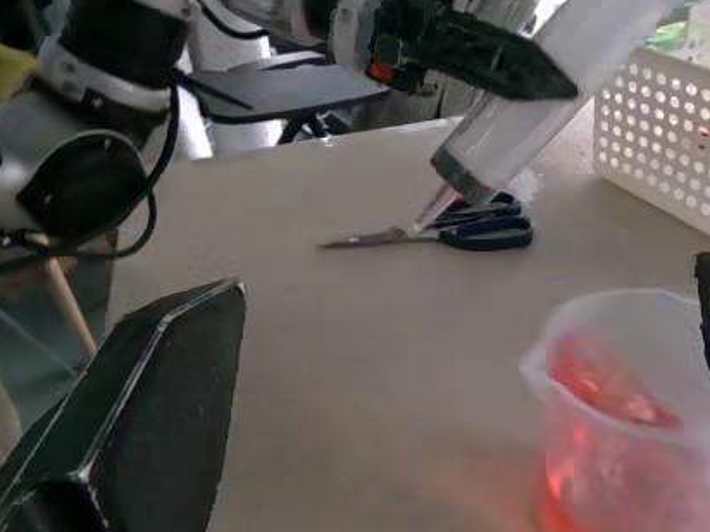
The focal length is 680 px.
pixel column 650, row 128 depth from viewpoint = 539 millimeters
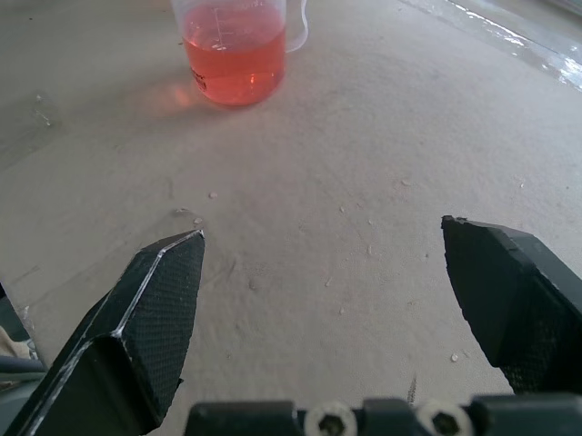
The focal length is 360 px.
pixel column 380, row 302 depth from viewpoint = 187 millimeters
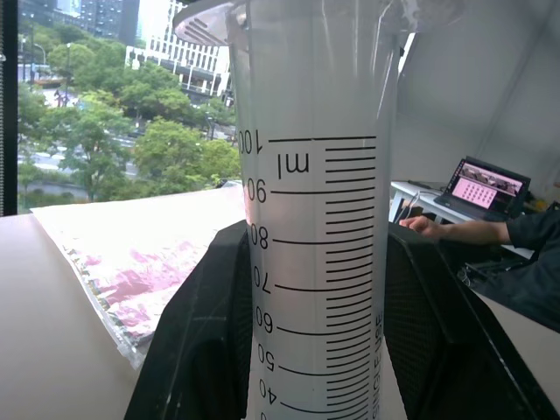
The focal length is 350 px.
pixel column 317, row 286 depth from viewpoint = 76 millimeters
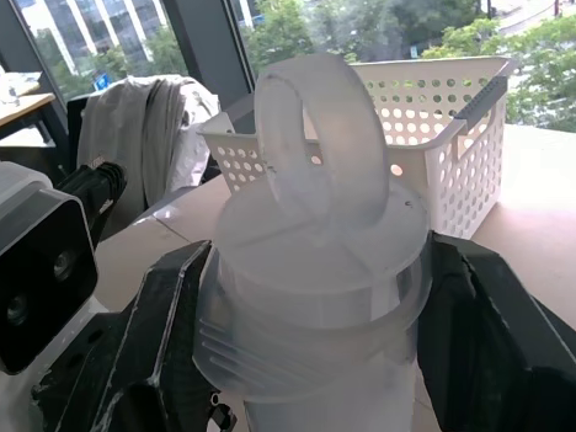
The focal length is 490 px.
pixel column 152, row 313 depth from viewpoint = 71 millimeters
